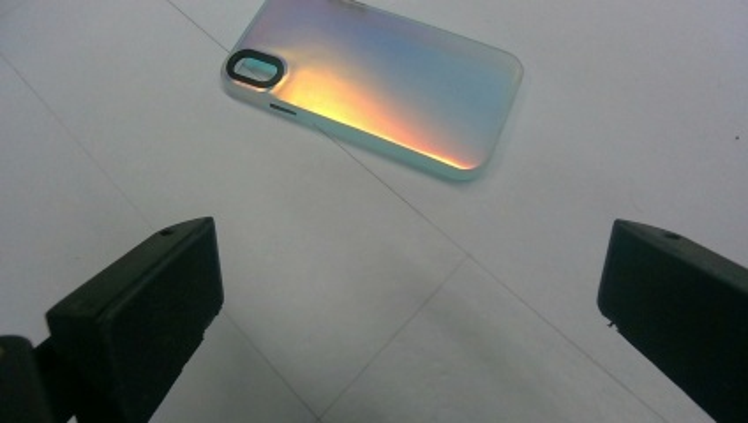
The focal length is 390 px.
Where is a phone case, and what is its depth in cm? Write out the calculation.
Position in the image: (401, 87)
Edges: (245, 31), (504, 125)
Size in the image = √((504 − 245)² + (125 − 31)²) = 276 px
Physical size ≈ 14.6 cm
Depth = focal length × physical size ÷ size in the image = 390 × 14.6 ÷ 276 = 20.6 cm
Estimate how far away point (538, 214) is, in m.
0.175
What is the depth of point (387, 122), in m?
0.186
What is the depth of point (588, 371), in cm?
15.2
